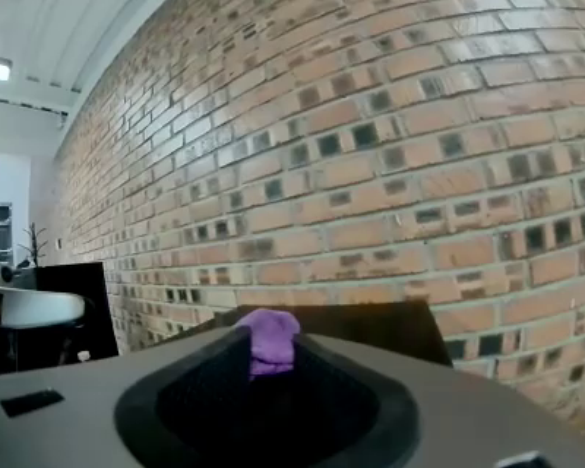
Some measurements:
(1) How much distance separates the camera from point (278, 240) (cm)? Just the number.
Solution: 48.2
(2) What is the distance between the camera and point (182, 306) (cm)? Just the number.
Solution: 63.6
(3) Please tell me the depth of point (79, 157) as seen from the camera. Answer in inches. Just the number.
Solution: 43.2
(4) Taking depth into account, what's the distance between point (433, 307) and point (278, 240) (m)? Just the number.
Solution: 0.333
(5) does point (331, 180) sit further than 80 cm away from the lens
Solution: nope
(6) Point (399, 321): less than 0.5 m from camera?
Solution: yep
